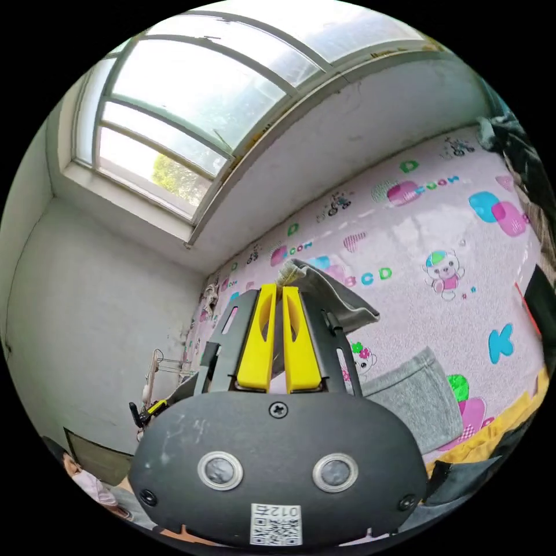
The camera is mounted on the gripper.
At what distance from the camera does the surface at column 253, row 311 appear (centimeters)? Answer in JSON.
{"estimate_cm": 9.1}
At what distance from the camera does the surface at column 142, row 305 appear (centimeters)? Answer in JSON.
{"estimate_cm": 112.7}
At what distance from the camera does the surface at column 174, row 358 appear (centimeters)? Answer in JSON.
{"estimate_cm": 121.8}
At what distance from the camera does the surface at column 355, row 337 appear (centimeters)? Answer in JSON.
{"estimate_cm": 35.6}
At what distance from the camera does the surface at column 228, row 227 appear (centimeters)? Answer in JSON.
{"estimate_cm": 96.8}
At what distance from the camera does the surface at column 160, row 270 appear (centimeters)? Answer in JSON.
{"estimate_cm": 129.6}
